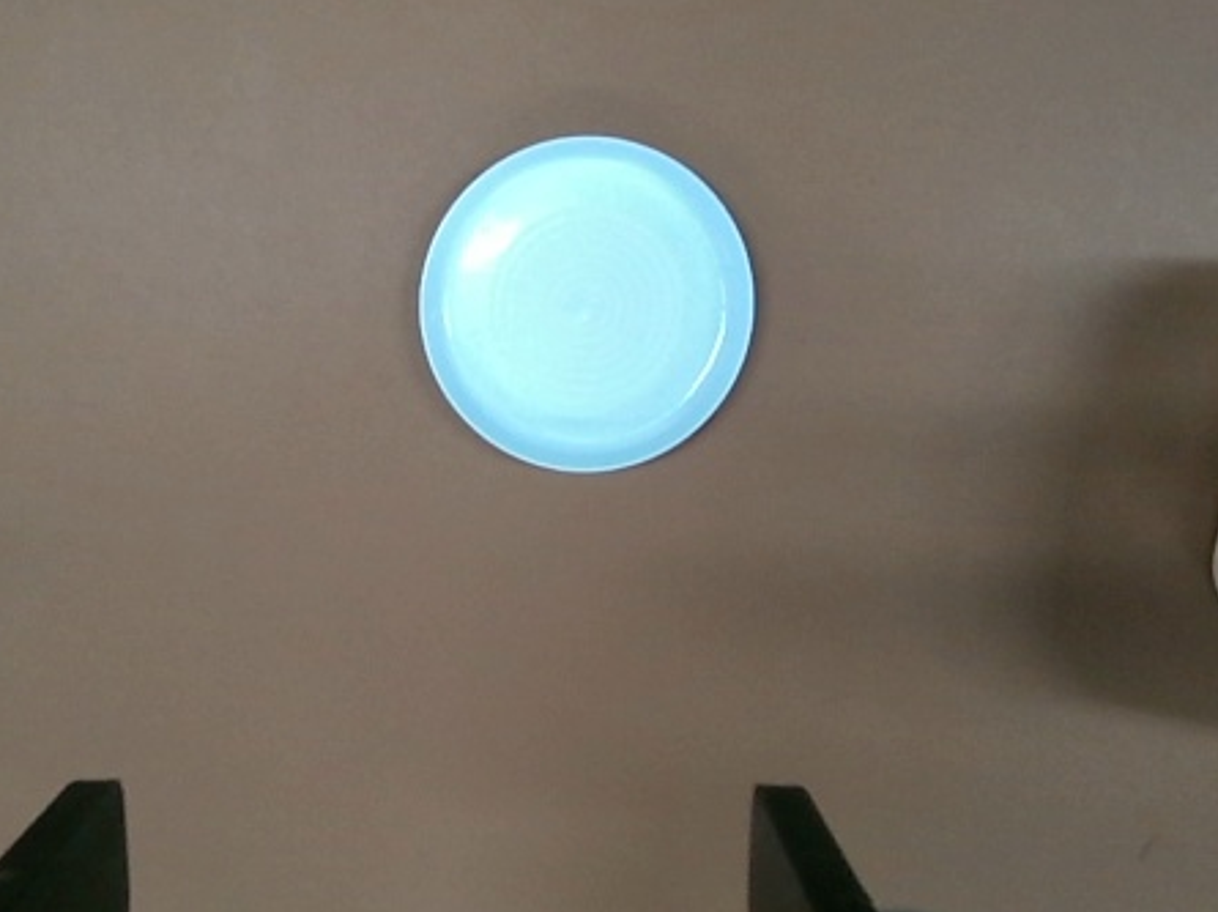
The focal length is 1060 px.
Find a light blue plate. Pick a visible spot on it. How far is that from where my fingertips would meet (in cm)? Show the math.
Where the fingertips would meet: pixel (437, 845), depth ≈ 16.4 cm
Light blue plate: pixel (589, 294), depth ≈ 59.9 cm
Ahead = object depth - fingertip depth = 59.9 - 16.4 = 43.5 cm
Right of the fingertips ≈ 5.9 cm
Down from the fingertips ≈ -14.7 cm
Distance = sqrt(ahead^2 + right^2 + down^2) = sqrt(43.5^2 + 5.9^2 + (-14.7)^2) = 46.3 cm
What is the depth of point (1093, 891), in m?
0.62
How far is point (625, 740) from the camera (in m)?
0.64
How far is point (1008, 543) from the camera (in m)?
0.60
